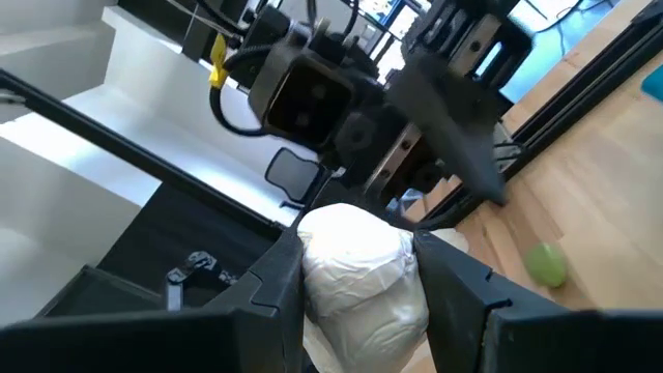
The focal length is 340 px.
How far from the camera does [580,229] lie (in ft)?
1.434

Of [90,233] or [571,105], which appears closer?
[571,105]

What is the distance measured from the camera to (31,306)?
2.039m

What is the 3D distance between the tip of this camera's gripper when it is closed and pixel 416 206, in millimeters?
775

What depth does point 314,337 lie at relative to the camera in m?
0.091

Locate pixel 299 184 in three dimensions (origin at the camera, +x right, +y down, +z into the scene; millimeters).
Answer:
(-400, -21, 3569)

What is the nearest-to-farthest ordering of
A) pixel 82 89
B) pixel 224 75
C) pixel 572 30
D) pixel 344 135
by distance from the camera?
pixel 344 135 < pixel 224 75 < pixel 572 30 < pixel 82 89

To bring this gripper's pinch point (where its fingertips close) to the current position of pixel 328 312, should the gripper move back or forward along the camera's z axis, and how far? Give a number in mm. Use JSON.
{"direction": "back", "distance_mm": 23}

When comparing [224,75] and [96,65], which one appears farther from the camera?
[96,65]

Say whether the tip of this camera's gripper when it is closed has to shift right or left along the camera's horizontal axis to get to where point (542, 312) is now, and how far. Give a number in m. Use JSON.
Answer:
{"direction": "right", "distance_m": 0.025}

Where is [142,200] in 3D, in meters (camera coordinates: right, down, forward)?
(-1.292, 0.090, 2.208)

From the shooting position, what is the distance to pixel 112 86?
147.51 inches

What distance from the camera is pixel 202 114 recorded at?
12.346ft

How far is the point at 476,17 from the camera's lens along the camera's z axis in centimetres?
17.0

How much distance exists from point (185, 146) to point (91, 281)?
2077mm

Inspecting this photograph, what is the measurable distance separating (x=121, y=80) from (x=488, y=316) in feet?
14.896

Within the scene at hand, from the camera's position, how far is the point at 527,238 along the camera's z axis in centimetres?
50.5

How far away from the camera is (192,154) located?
3.643 m

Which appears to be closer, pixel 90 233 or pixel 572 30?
pixel 572 30

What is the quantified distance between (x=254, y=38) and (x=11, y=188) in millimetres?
2825

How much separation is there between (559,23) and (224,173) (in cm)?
324.1

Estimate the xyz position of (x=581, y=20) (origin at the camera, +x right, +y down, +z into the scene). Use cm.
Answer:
(147.2, -100.7, 200.7)

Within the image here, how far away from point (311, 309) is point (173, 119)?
4.254 m

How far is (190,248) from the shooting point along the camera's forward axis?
199.9cm

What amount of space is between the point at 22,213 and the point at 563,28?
12.314ft

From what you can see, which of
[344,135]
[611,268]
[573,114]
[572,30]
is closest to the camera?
[344,135]

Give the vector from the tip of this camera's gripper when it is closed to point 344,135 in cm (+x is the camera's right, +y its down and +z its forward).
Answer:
(-0.7, -4.9, 8.9)
